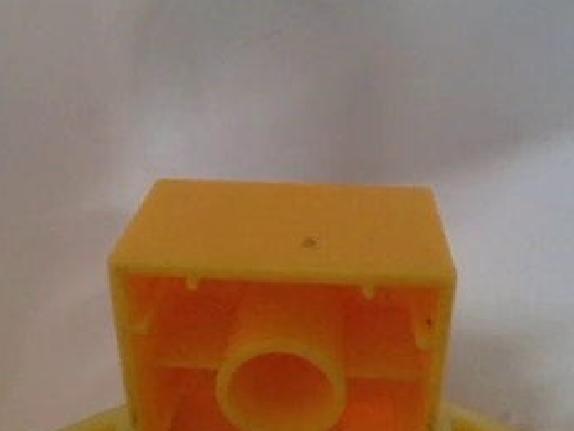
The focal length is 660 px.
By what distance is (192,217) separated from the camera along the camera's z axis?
0.244 ft

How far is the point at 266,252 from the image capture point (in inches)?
2.65

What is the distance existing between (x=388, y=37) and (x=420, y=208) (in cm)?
5.3

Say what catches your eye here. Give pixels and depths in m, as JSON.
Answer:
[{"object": "held orange-yellow brick", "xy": [279, 285], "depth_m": 0.071}]

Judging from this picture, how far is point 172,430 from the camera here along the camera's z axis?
8.0 centimetres

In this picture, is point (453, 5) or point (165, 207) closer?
point (165, 207)

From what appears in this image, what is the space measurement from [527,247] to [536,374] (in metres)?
0.026

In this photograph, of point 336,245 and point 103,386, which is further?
point 103,386

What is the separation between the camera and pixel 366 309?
75 millimetres

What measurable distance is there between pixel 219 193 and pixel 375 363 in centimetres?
2.7

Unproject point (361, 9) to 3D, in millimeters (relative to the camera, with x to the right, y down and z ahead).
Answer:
(14, -38, 120)

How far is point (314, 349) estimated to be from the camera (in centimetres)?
6.6

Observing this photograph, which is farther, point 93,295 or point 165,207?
point 93,295

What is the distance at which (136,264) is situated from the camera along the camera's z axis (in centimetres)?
6.5

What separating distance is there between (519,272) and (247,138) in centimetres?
5.8

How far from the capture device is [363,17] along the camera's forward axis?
0.120m

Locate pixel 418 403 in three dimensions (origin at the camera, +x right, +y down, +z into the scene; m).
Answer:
(0.014, 0.020, 0.072)

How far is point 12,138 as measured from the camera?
0.108 m
